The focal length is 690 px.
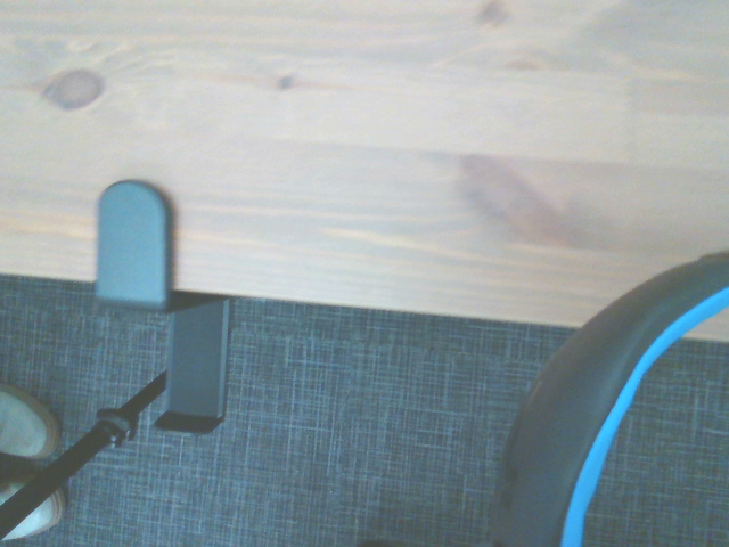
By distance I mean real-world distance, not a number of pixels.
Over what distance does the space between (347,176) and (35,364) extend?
1.060 m

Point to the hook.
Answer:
(136,242)

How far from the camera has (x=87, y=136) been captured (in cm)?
38.4

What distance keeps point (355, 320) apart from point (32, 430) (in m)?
0.595

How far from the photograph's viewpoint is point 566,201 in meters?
0.351

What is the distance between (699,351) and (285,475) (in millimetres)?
731

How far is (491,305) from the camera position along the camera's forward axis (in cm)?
36.1

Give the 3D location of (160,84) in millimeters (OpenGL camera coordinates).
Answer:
(-112, 99, -378)

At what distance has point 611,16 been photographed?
34.5 cm

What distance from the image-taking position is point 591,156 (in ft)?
1.141

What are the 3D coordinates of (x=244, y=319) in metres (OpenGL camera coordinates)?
(-0.212, -0.091, -1.201)

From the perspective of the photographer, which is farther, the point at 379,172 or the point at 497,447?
the point at 497,447

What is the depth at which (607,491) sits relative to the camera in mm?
1185

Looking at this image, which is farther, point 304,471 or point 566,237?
point 304,471

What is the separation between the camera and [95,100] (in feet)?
1.257

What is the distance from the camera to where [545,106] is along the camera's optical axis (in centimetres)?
35.0

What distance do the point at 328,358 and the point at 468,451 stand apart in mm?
287

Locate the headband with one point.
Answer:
(592, 443)

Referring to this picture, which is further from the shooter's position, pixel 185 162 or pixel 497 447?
pixel 497 447
